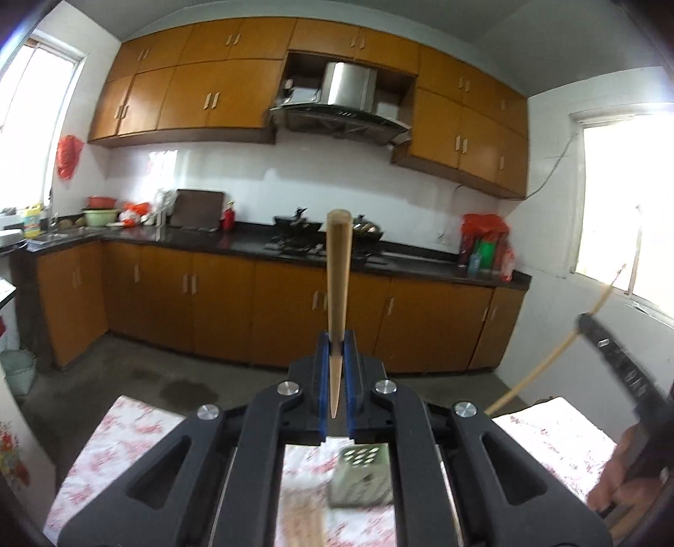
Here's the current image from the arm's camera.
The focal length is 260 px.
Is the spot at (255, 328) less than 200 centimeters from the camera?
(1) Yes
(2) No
(1) Yes
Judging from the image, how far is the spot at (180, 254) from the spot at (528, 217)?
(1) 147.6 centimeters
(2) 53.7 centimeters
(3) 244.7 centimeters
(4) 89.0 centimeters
(3) 244.7 centimeters
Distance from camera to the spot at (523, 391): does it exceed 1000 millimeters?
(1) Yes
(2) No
(1) Yes
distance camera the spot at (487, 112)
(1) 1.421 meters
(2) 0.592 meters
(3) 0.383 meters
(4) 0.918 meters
(1) 1.421 meters
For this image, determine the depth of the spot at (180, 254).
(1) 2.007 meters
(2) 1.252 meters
(2) 1.252 meters
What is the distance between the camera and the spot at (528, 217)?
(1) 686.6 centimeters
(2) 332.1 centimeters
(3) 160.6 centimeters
(3) 160.6 centimeters
